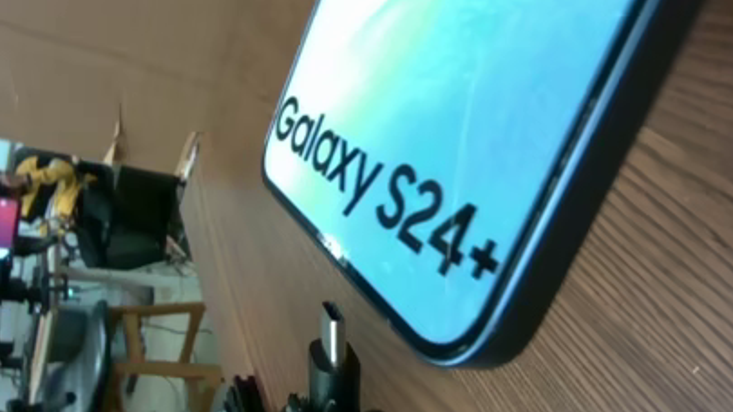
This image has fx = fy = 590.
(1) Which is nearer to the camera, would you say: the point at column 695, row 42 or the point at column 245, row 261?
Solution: The point at column 695, row 42
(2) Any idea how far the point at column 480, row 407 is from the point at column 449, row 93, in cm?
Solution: About 26.1 centimeters
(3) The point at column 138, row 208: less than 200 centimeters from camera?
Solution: No
